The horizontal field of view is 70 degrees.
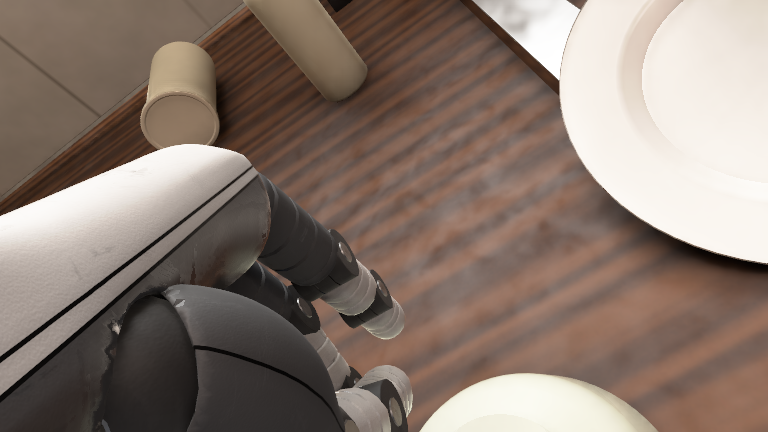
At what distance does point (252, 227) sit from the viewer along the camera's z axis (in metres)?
0.148

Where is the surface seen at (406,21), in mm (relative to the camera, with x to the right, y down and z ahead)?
(29, -250, 712)

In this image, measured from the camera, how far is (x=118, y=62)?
102.0cm

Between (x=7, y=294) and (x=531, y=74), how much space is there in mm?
508

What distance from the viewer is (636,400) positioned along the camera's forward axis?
318 millimetres

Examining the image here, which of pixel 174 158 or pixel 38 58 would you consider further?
pixel 38 58

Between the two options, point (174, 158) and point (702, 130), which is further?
point (702, 130)

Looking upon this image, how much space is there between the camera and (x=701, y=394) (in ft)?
0.991

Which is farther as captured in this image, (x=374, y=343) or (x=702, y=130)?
(x=374, y=343)

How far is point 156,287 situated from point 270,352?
0.082ft

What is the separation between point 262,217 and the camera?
0.508 feet

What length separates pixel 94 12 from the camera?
3.141ft

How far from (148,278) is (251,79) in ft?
2.681

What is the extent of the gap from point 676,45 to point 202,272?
1.279ft

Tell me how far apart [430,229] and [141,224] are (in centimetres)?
38.3

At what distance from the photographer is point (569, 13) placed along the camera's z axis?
1.637 ft

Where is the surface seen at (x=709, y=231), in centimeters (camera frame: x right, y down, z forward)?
(19.4, 0.9, 33.0)

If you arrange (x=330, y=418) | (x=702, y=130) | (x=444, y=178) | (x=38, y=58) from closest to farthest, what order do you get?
(x=330, y=418) < (x=702, y=130) < (x=444, y=178) < (x=38, y=58)

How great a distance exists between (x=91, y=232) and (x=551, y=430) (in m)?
0.253

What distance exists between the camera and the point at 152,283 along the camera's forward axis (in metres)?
0.103

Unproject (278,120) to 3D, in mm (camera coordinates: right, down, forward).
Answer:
(-142, -128, 744)

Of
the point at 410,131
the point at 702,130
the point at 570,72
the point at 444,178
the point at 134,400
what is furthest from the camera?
the point at 410,131

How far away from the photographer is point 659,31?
40.1 cm
